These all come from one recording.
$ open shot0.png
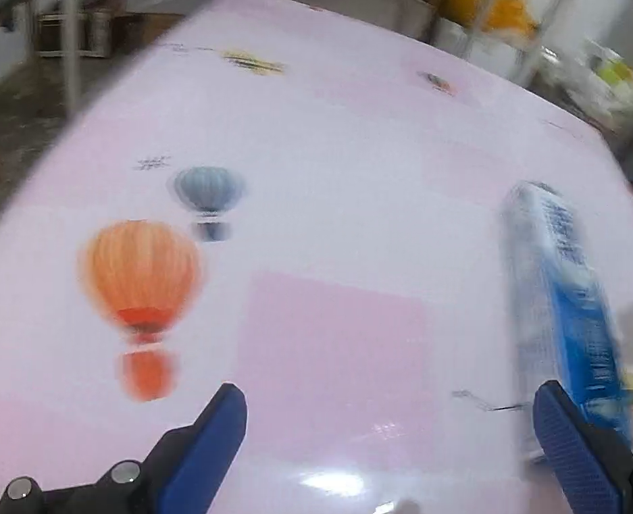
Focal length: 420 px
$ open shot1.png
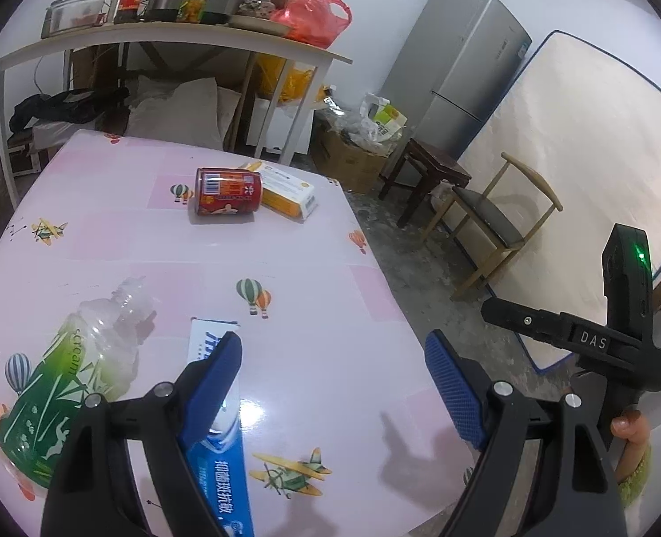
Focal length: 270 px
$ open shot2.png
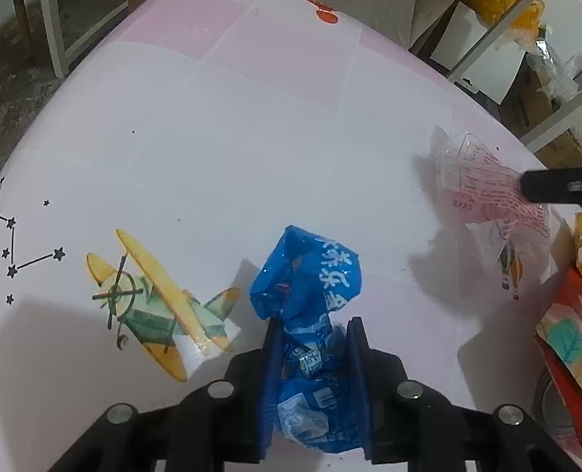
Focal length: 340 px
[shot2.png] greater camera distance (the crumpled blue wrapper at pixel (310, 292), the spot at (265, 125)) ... The spot at (265, 125).
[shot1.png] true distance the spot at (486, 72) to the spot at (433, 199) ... 1053 millimetres.
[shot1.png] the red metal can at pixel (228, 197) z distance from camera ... 335 millimetres.
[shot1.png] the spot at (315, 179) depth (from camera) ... 541 millimetres.
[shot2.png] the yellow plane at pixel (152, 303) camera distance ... 137 millimetres.
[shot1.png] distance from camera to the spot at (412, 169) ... 1704 millimetres.
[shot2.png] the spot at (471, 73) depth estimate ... 1099 millimetres.
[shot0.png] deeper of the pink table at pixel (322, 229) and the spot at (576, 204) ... The spot at (576, 204).
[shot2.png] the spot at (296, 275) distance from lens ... 109 millimetres.
